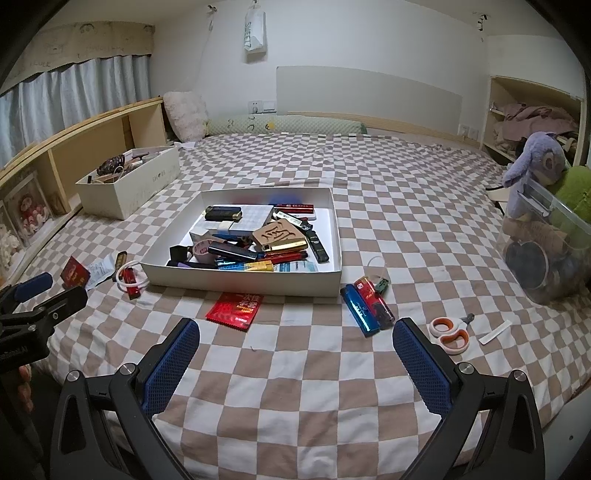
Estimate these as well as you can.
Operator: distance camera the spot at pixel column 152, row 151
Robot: 640 millimetres
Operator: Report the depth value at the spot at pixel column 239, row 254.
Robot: 338 millimetres
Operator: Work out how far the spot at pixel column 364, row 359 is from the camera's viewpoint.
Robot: 232 millimetres
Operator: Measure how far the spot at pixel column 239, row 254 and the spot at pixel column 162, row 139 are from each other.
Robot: 1078 millimetres
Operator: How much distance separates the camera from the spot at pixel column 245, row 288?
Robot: 310 millimetres
